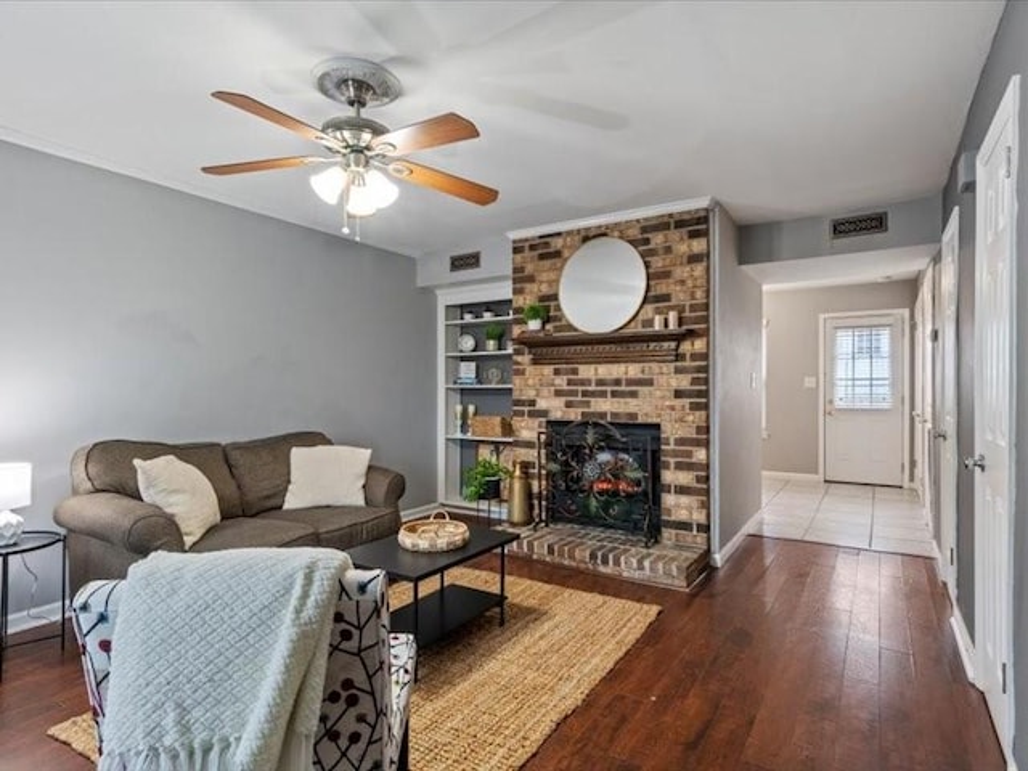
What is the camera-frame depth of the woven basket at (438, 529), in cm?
271.0
